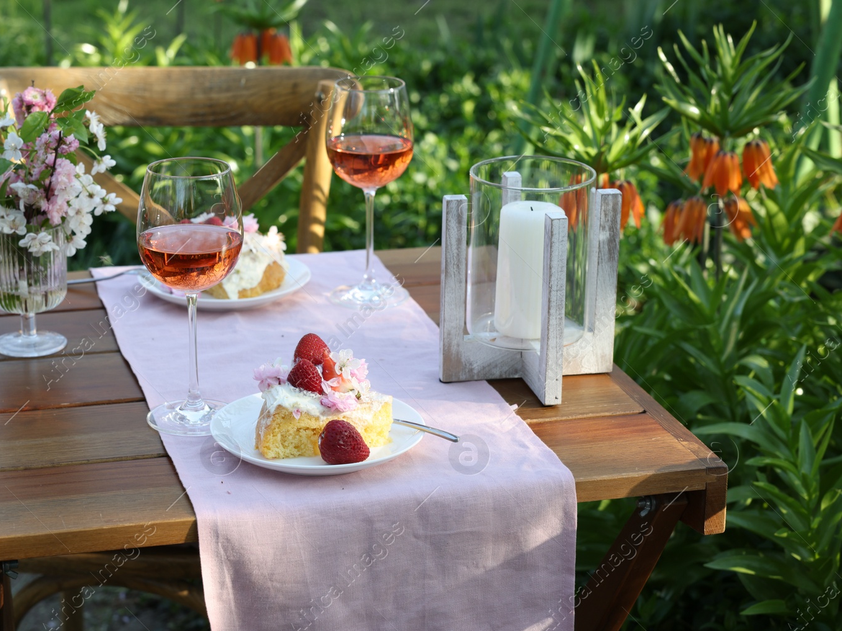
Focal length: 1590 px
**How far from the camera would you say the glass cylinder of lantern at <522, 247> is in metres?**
1.28 meters.

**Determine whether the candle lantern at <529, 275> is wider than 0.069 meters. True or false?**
True.

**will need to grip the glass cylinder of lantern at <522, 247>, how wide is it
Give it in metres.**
0.10 meters.

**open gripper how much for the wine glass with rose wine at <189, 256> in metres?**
0.07 meters.

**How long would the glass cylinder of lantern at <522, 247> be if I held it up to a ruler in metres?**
0.16 meters.

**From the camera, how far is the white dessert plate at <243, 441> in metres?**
1.20 meters.

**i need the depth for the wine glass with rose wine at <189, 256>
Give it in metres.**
1.21 meters.

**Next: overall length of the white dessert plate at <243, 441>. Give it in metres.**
0.16 meters.

